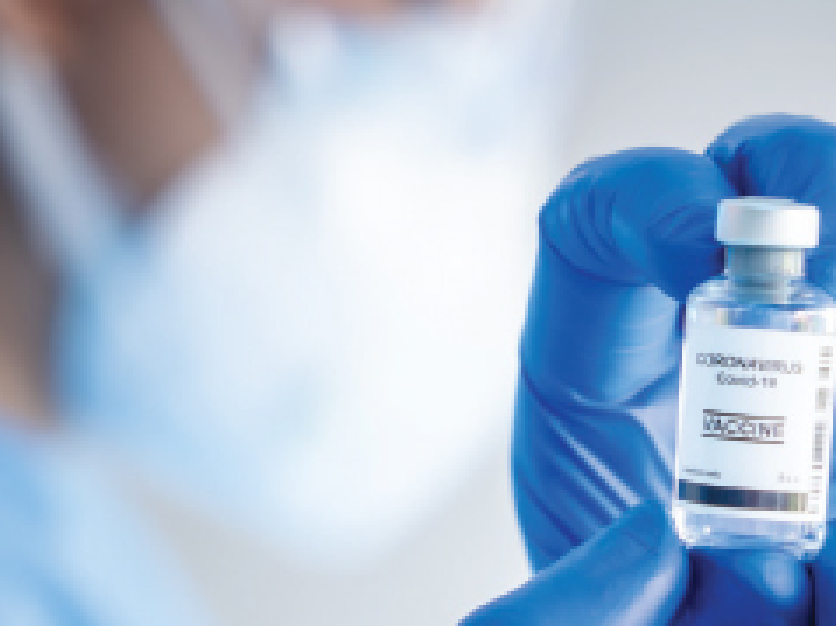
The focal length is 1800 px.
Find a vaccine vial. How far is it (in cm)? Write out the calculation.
Location: (757, 386)
Opposite edges: (750, 543), (767, 197)
Span in pixels = sqrt((767 - 750)^2 + (543 - 197)^2) = 346 px
True span: about 4.1 cm
Depth = focal length * true span / span in pixels = 1800 * 4.1 / 346 = 21.3 cm
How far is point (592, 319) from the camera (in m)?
0.240
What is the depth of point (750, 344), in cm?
20.9
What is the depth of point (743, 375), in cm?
20.9
